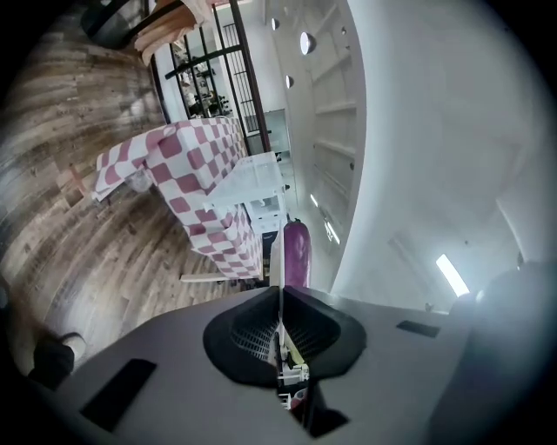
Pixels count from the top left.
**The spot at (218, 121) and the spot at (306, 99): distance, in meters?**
Roughly 5.75 m.

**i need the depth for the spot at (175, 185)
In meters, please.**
Roughly 0.40 m.

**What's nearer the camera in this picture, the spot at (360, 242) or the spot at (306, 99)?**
The spot at (360, 242).

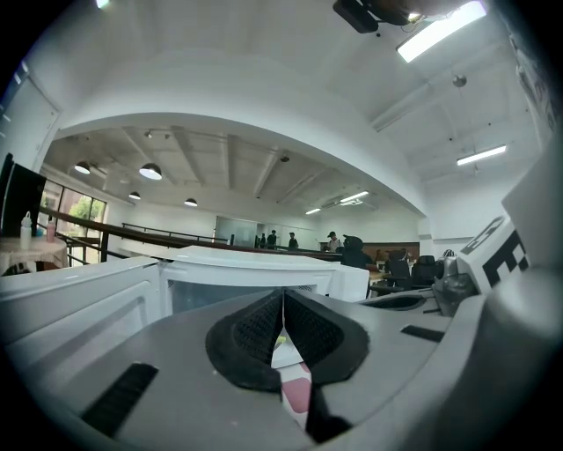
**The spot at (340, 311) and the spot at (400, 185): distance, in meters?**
Roughly 3.35 m.

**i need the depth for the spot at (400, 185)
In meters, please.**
Roughly 2.18 m.

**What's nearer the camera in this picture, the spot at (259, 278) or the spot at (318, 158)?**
The spot at (259, 278).

